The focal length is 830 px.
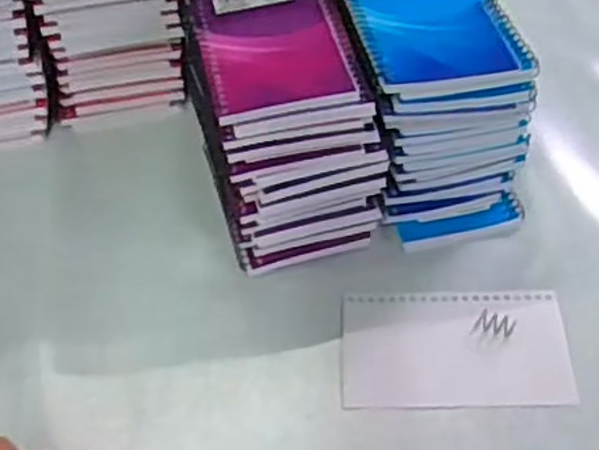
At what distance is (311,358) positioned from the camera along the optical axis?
485 millimetres

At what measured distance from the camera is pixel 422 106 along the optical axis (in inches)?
19.14

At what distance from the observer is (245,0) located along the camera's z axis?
0.534m

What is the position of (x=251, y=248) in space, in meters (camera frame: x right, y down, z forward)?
(-0.030, 0.015, 0.526)

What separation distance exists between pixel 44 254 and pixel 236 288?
0.133 meters

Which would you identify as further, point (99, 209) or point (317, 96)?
point (99, 209)

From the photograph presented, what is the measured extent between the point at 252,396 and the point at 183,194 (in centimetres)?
16.3

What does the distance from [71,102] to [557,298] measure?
1.225 ft

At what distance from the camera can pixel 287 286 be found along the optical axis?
20.43 inches

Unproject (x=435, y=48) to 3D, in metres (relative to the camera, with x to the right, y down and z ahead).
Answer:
(0.080, -0.103, 0.486)

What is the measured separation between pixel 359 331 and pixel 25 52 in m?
0.302

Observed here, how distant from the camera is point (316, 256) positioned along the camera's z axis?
53.4cm

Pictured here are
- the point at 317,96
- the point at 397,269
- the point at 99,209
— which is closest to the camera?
the point at 317,96

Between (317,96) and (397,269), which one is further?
(397,269)

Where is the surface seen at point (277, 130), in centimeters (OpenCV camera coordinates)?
(-1.3, -5.3, 47.1)

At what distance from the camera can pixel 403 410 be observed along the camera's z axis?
459 mm

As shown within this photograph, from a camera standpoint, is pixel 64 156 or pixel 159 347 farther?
pixel 64 156

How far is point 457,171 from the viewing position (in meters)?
0.529

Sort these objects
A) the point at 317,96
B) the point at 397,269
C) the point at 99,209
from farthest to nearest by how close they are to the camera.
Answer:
the point at 99,209
the point at 397,269
the point at 317,96

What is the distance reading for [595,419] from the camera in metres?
0.448

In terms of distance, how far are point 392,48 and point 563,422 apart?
0.232m

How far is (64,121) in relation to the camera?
0.633 meters

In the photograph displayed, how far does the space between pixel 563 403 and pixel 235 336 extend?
0.192 meters
